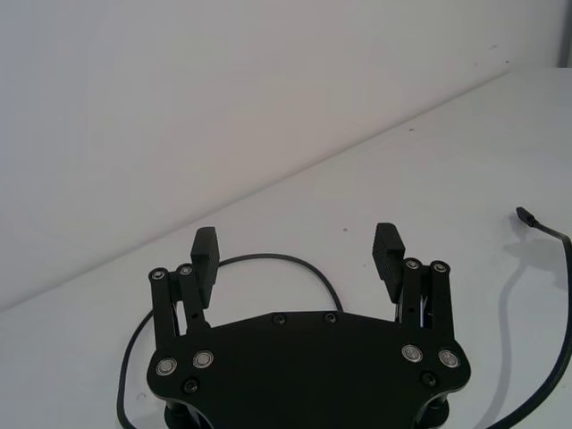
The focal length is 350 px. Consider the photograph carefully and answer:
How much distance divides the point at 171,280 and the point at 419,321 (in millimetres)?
100

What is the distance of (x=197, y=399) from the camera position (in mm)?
93

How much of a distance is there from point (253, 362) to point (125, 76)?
14.72 inches

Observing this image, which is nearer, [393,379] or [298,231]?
[393,379]

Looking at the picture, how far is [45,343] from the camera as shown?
36.2 centimetres

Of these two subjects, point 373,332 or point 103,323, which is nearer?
point 373,332

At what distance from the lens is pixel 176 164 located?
0.44 meters

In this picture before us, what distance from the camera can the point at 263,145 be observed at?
0.50 m

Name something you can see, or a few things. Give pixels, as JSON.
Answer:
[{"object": "cable", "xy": [268, 256]}]

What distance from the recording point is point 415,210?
43.6 centimetres

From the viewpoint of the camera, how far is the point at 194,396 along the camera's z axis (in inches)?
3.67

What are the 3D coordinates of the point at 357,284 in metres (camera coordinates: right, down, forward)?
(0.072, 0.079, 0.367)

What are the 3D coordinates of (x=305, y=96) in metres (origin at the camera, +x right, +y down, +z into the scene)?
(0.026, -0.162, 0.510)

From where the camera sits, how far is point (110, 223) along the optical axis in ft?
1.37

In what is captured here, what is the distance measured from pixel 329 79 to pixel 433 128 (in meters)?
0.20

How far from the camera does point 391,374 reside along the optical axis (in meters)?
0.10

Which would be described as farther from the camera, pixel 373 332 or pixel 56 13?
pixel 56 13

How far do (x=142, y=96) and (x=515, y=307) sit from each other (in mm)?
432
